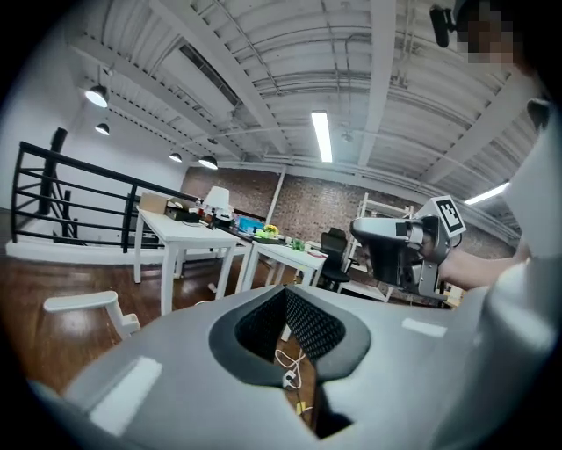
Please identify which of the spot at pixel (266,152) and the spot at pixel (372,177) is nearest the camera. the spot at pixel (372,177)
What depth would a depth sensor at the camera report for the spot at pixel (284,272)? 9.0 feet
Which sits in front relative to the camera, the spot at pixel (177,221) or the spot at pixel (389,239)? the spot at pixel (389,239)
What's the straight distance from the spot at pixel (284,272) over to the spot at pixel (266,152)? 10.4 feet
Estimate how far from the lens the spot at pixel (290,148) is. 11.0 feet
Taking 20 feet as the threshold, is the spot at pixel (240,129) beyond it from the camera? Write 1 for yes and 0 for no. 0
